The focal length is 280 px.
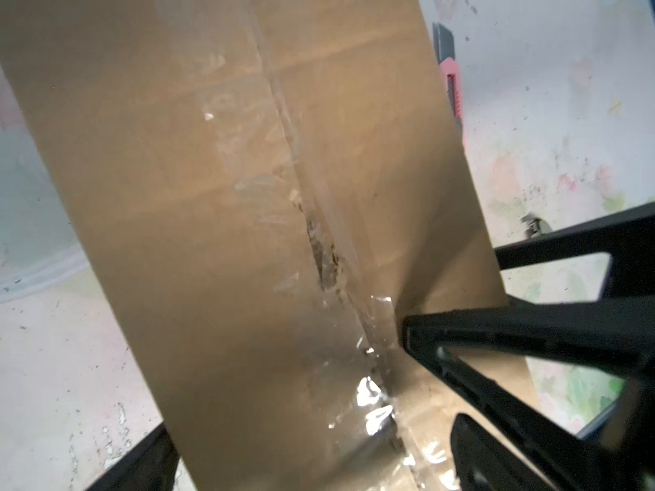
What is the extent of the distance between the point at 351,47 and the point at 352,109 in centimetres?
2.0

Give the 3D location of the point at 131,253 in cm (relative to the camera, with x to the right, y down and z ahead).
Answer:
(-5.5, 0.2, 7.4)

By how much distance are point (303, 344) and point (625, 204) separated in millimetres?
497

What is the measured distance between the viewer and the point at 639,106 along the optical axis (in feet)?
1.303

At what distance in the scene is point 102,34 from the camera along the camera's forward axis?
0.257 ft

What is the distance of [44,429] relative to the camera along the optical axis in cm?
19.4

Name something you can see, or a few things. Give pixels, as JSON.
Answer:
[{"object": "pink knife", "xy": [453, 93]}]

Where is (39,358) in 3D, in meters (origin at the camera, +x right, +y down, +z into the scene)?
(-0.225, 0.082, 0.197)

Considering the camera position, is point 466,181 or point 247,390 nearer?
point 247,390

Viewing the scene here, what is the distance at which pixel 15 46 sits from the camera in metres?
0.072

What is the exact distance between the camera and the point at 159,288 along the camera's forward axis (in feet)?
0.247

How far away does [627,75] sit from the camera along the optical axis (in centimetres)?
39.4

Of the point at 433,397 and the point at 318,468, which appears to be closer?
the point at 318,468

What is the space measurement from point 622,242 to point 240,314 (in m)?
0.139

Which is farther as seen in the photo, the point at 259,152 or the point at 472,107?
the point at 472,107

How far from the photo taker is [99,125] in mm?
76

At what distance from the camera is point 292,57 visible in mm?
97

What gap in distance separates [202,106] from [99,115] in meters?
0.027
